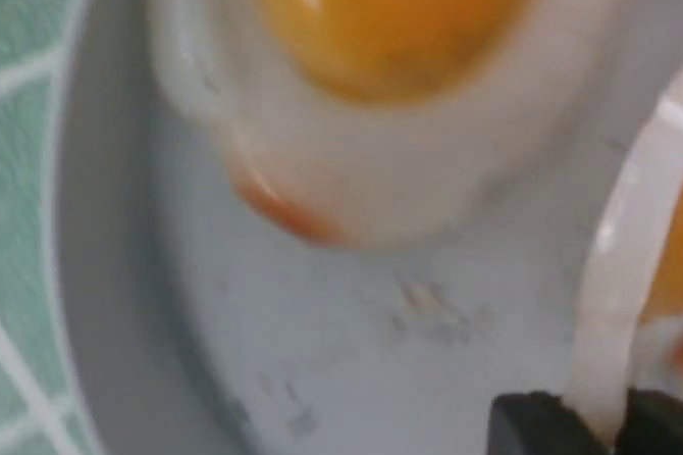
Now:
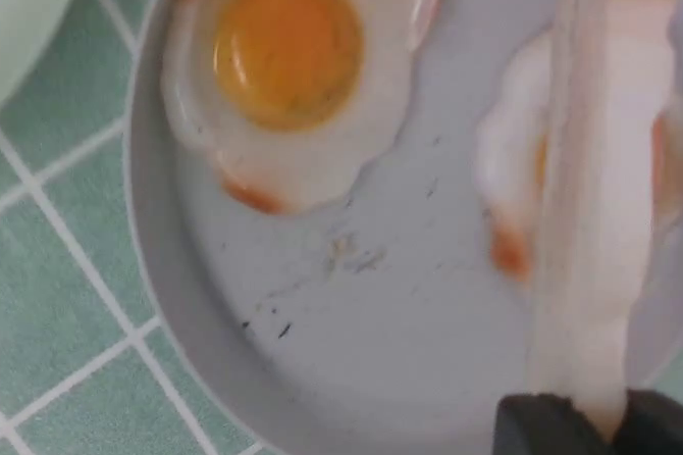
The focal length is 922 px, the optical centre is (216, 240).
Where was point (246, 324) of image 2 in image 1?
[239, 409]
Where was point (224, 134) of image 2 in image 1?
[256, 97]
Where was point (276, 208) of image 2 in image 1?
[324, 233]
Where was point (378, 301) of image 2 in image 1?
[459, 390]
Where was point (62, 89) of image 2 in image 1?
out of view
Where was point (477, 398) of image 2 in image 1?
out of view
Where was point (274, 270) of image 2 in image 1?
[302, 332]
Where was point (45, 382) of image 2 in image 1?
out of view
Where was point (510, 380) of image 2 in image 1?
out of view
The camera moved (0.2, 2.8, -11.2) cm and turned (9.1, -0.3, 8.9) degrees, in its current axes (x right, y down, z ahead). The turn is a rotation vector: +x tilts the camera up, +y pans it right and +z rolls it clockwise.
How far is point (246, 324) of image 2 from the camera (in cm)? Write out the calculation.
In image 1: (239, 409)
Lens distortion: small
Corrected for the turn = (239, 409) rotated by (-9.1, 0.3, -8.9) degrees = (284, 559)
Disparity in y = 559 - 324 = 235 px
Pixels from centre = 559 - 240 = 319 px
Depth = (focal length * move down - pixels from centre * move ahead) / disparity = (922 * 2.8 - 319 * (-11.2)) / 235 = (2581.6 - (-3572.8)) / 235 = 6154.4 / 235 = 26.2 cm
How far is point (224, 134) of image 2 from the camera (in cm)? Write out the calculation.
In image 1: (256, 97)
Lens distortion: small
Corrected for the turn = (256, 97) rotated by (-9.1, 0.3, -8.9) degrees = (249, 239)
Disparity in y = 239 - 134 = 105 px
Pixels from centre = 239 - 240 = -1 px
Depth = (focal length * move down - pixels from centre * move ahead) / disparity = (922 * 2.8 - (-1) * (-11.2)) / 105 = (2581.6 - 11.2) / 105 = 2570.4 / 105 = 24.5 cm
